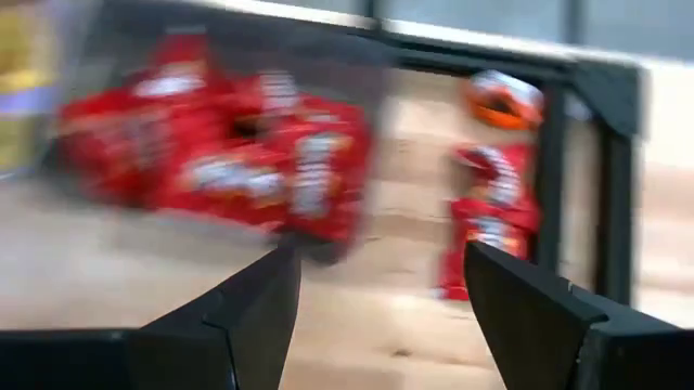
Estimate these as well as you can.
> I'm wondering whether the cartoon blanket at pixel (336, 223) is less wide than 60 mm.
no cartoon blanket in this image
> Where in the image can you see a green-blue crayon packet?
can't see any green-blue crayon packet
> longest dimension the orange candy at pixel (504, 99)
Answer in mm.
63
